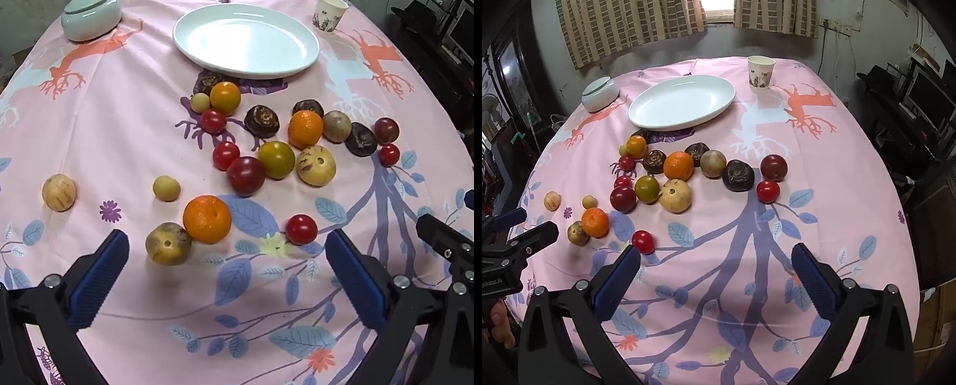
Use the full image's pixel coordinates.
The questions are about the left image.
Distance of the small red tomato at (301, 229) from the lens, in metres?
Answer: 0.229 metres
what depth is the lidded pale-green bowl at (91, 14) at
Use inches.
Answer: 12.1 inches
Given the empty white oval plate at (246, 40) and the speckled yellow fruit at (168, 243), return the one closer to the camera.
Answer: The speckled yellow fruit
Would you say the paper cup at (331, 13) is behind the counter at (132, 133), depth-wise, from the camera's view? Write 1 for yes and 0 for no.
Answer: 1
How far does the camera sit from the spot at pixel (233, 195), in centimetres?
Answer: 26.2 centimetres
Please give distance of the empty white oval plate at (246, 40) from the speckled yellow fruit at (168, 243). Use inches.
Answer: 14.6 inches
